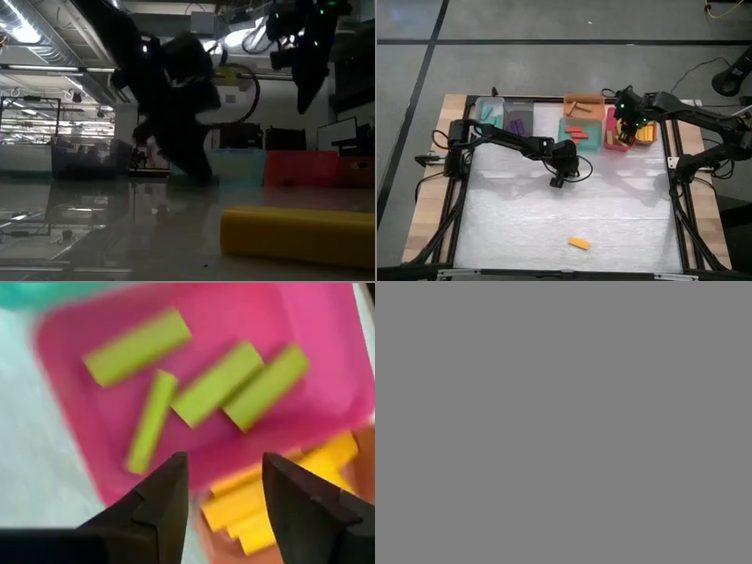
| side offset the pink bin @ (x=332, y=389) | right 9.7 cm |
